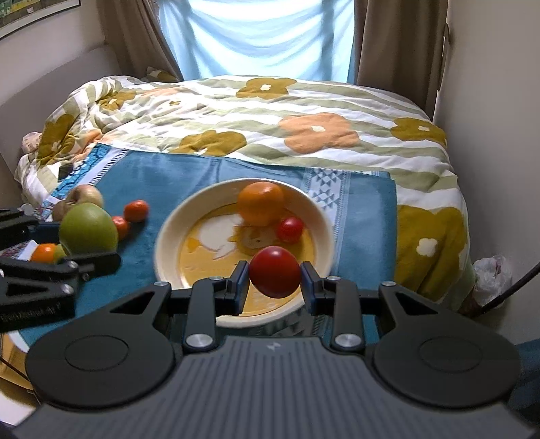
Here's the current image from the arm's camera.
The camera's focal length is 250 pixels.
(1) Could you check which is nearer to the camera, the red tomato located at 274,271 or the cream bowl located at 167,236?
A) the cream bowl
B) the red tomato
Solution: B)
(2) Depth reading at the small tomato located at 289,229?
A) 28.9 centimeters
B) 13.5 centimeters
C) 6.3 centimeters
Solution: A)
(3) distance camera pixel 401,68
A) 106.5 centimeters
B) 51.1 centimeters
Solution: A)
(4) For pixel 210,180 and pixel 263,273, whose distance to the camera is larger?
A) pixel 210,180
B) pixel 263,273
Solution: A)
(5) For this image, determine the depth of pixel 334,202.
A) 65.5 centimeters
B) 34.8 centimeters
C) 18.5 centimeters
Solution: B)
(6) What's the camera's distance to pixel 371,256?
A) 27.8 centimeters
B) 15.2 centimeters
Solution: A)
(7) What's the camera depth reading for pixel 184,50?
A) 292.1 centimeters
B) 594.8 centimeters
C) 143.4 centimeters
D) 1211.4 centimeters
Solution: C)
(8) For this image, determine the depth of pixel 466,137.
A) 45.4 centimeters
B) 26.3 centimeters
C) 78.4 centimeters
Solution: C)
